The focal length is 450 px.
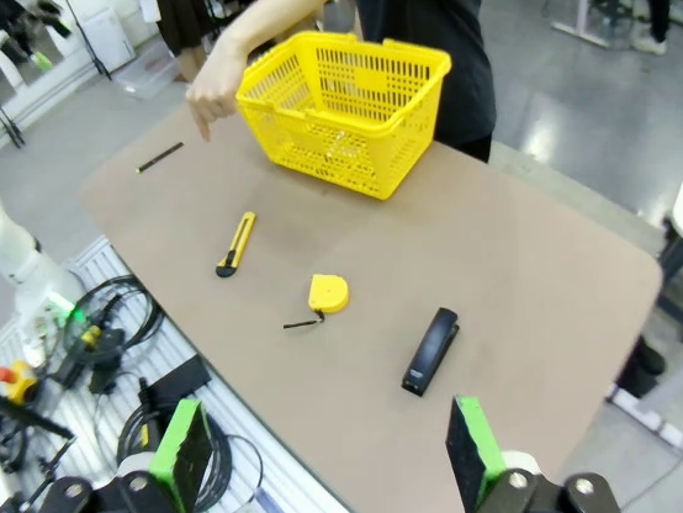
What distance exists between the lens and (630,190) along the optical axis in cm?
190.7

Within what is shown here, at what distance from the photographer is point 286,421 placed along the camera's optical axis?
0.582m

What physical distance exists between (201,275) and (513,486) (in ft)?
2.396

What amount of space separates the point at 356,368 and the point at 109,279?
70.9 centimetres

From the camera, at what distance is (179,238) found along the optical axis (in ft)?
2.710

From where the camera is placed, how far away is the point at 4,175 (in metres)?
2.997

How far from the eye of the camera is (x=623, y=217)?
5.972 feet

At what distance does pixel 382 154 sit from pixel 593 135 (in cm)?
207.5

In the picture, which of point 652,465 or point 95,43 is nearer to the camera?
point 652,465

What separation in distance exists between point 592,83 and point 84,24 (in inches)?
169.76

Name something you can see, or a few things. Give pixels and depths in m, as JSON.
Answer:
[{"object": "knife", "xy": [234, 243], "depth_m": 0.780}]

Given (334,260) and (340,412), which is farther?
(334,260)

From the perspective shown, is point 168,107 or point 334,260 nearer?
point 334,260

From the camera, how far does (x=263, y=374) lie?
630 millimetres

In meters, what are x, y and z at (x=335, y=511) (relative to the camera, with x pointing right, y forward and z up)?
(-0.006, 0.621, -0.398)

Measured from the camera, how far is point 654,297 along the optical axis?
0.590 m

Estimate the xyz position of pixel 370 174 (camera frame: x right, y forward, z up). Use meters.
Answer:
(0.049, 0.736, 0.137)

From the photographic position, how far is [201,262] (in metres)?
0.779
